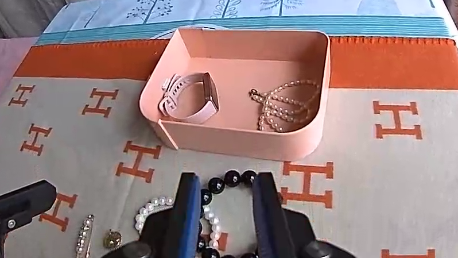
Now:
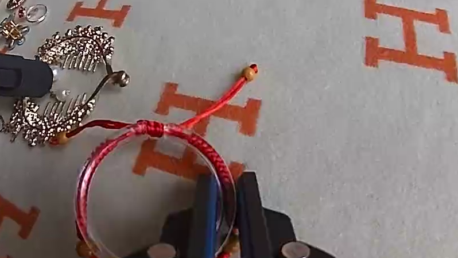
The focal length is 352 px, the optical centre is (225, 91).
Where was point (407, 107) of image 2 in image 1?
out of view
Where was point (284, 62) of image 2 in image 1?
out of view
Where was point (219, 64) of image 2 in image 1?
out of view
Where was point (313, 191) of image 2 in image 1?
out of view
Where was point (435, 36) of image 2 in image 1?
out of view
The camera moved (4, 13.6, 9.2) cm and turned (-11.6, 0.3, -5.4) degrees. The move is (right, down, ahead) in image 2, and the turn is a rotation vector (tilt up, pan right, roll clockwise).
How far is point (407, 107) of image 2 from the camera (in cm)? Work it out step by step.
Same point in image 1: out of view, so can't triangulate
Depth by eye ~ 13.3 cm
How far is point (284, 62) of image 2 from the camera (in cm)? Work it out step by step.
Same point in image 1: out of view, so can't triangulate
Depth by eye ~ 15.6 cm
